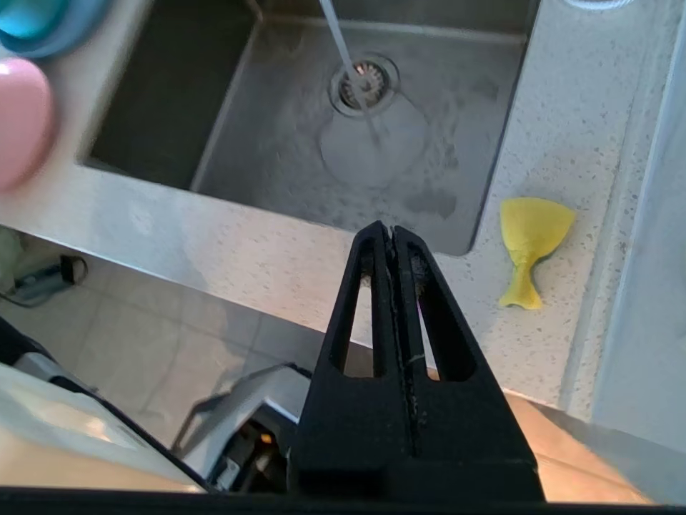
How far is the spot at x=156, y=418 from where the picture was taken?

56.7 in

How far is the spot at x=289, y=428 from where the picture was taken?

44.1 in

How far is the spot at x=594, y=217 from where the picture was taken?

15.9 in

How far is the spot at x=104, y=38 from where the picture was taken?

24.8 in

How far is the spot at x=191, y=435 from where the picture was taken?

46.0 in

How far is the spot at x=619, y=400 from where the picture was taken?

12.9 in

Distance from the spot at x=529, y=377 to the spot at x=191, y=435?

40.0 in

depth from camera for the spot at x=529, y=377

15.3 in

